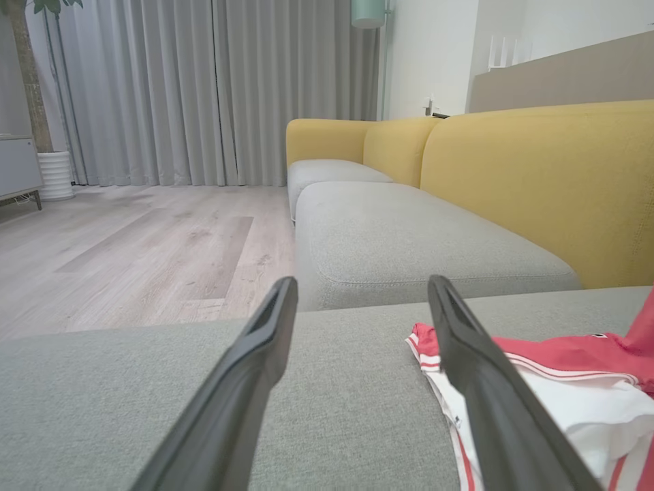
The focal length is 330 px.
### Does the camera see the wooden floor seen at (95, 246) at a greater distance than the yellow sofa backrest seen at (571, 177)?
Yes

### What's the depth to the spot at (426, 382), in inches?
Depth: 10.0 inches.

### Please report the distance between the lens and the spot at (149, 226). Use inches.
Looks like 80.6 inches.

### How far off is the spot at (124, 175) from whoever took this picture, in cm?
Its depth is about 343.2 centimeters.

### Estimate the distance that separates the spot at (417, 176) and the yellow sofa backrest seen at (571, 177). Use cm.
approx 97.1 centimeters

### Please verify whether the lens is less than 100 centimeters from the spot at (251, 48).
No

